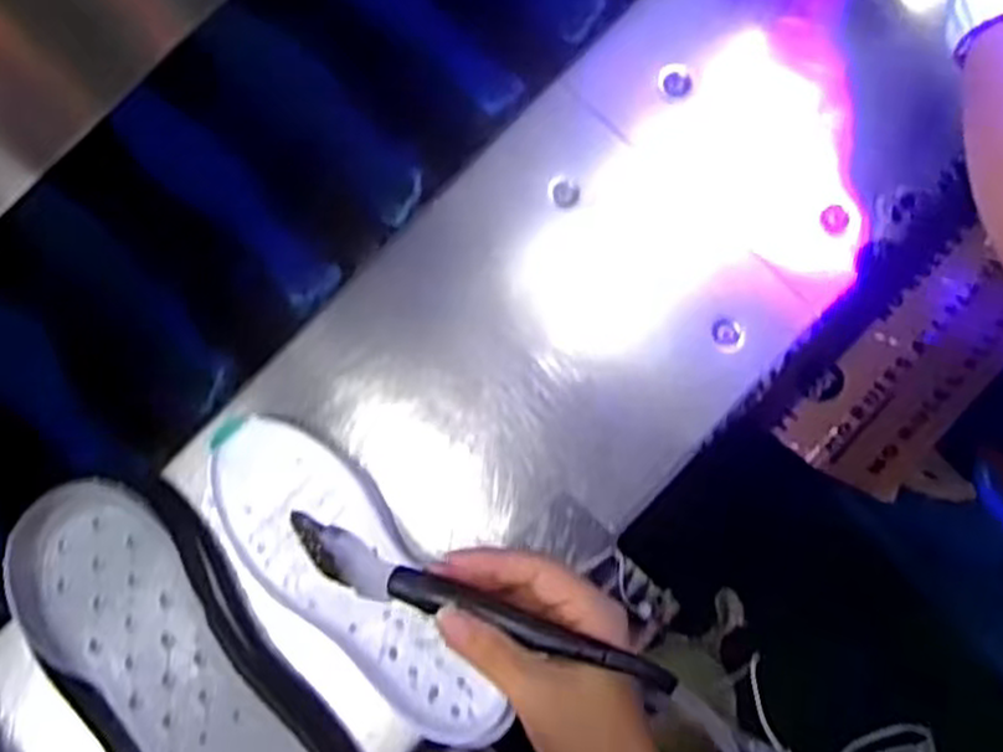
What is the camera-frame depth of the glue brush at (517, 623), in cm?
39.1
